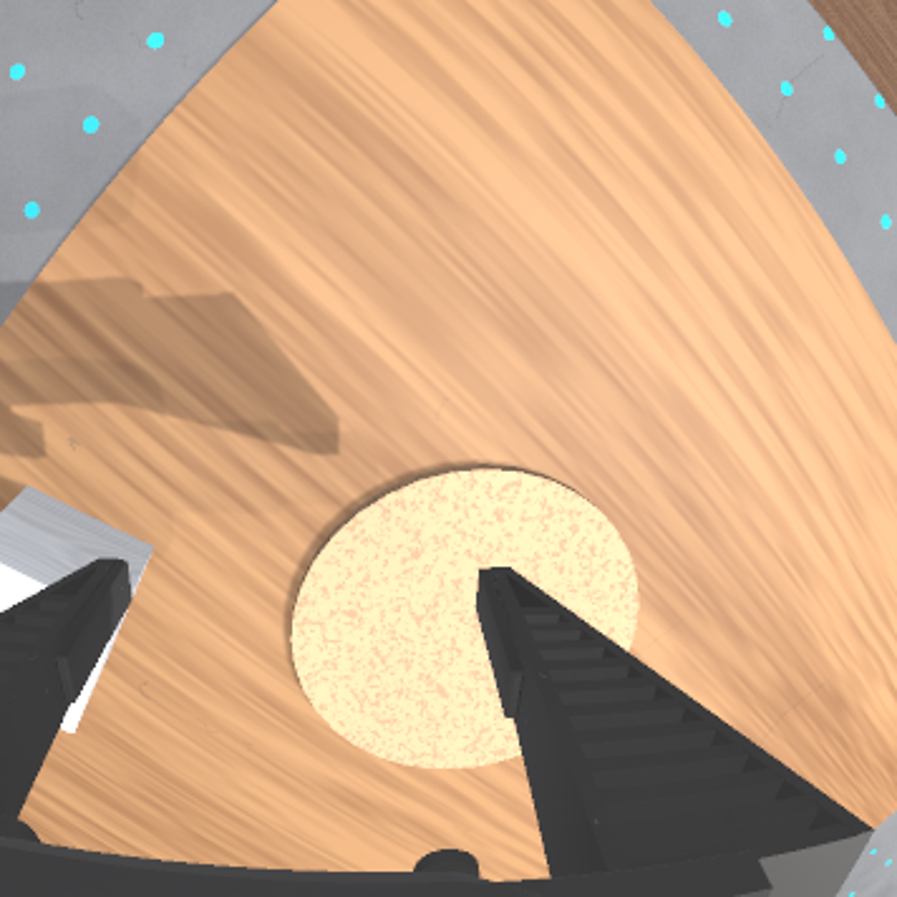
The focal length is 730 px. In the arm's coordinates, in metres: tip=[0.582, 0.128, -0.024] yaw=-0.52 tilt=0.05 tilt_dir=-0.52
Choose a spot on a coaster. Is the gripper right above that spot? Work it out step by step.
Coaster: pixel (417, 605)
Going straight down, the gripper lands at: (307, 485)
Offset right in the image ≈ 0.027 m
Offset up in the image ≈ -0.032 m
Image right, in the arm's axes = (cos(yaw), sin(yaw)) = (cos(-0.52), sin(-0.52)) = (0.868, -0.497)
Image up, in the arm's axes = (-sin(yaw), cos(yaw)) = (0.497, 0.868)
Move = offset right × image right + offset up × image up = 0.027 × (0.868, -0.497) + (-0.032) × (0.497, 0.868) = (0.008, -0.041) m
Goal = tip + move = (0.582, 0.128) + (0.008, -0.041) = (0.590, 0.087) m
Length of the move = √(0.008² + (-0.041)²) = 0.042 m
Lined up (within 0.02 m)? 0.042 ≥ 0.02, so no
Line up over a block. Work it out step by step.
Block: pixel (34, 560)
Going straight down, the gripper lands at: (307, 485)
Offset right in the image ≈ -0.061 m
Offset up in the image ≈ -0.007 m
Image right, in the arm's axes = (cos(yaw), sin(yaw)) = (cos(-0.52), sin(-0.52)) = (0.868, -0.497)
Image up, in the arm's axes = (-sin(yaw), cos(yaw)) = (0.497, 0.868)
Move = offset right × image right + offset up × image up = -0.061 × (0.868, -0.497) + (-0.007) × (0.497, 0.868) = (-0.056, 0.024) m
Goal = tip + move = (0.582, 0.128) + (-0.056, 0.024) = (0.526, 0.152) m
Length of the move = √((-0.056)² + 0.024²) = 0.061 m
Lined up to begin with (within 0.02 m)? 0.061 ≥ 0.02, so no
